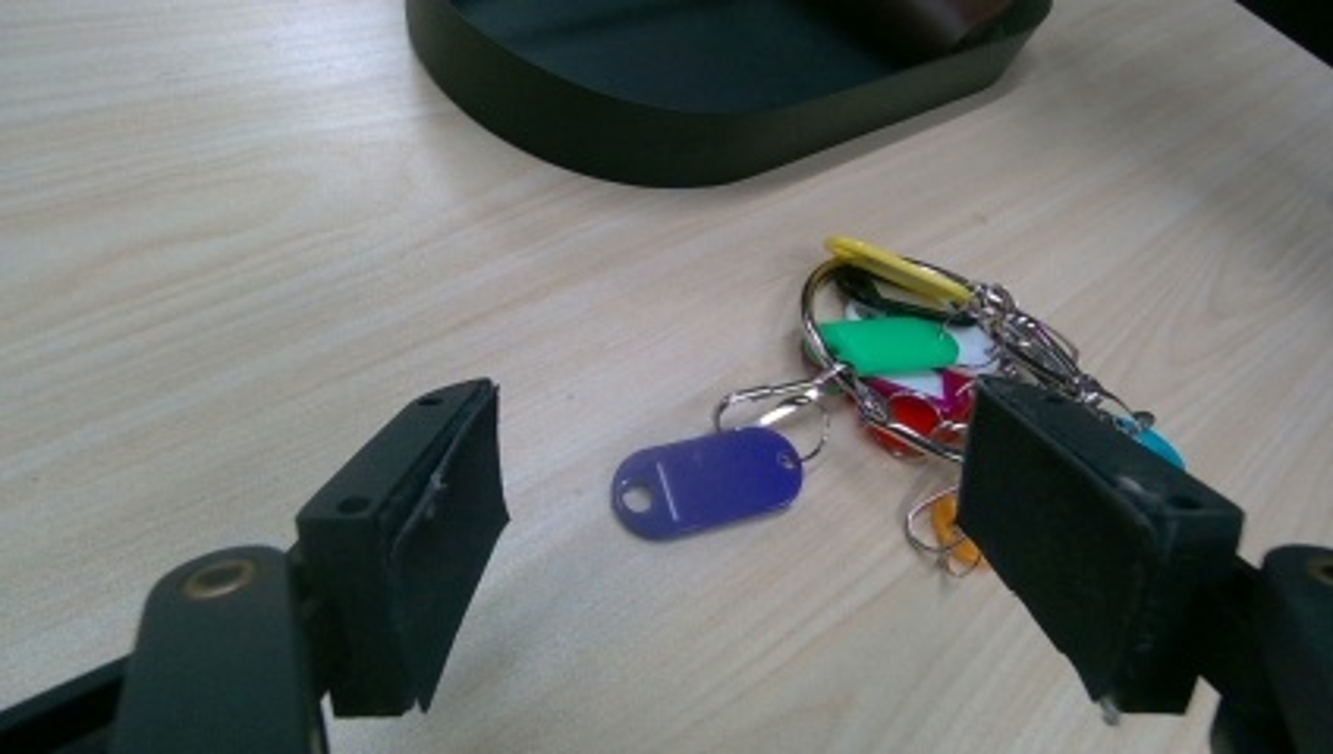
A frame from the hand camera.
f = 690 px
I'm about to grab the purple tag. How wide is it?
2.1 cm
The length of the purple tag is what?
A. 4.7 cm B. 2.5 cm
A.
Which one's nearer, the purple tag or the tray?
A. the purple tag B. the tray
A.
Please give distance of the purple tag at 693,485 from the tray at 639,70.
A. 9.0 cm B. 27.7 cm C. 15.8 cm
C.
